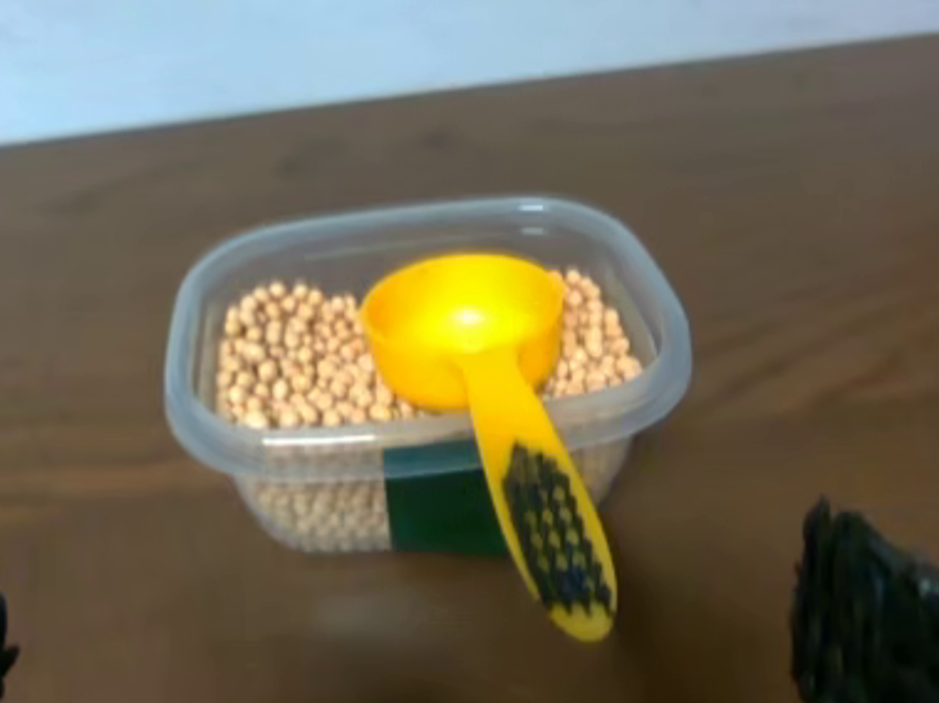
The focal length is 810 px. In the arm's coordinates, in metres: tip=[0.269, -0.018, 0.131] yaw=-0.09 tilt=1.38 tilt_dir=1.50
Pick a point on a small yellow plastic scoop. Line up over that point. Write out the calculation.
Small yellow plastic scoop: pixel (464, 310)
Going straight down, the gripper lands: below the picture
Offset right in the picture: about 0.022 m
Offset up in the picture: about 0.172 m
Picture right, in the arm's axes = (cos(yaw), sin(yaw)) = (cos(-0.09), sin(-0.09)) = (0.996, -0.090)
Picture up, in the arm's axes = (-sin(yaw), cos(yaw)) = (0.090, 0.996)
Move = offset right * picture right + offset up * picture up = 0.022 * (0.996, -0.090) + 0.172 * (0.090, 0.996) = (0.037, 0.169) m
New position = tip + move = (0.269, -0.018) + (0.037, 0.169) = (0.306, 0.151) m
Distance to move = sqrt(0.037^2 + 0.169^2) = 0.173 m
Lined up to begin with (within 0.02 m)? 0.173 >= 0.02, so no
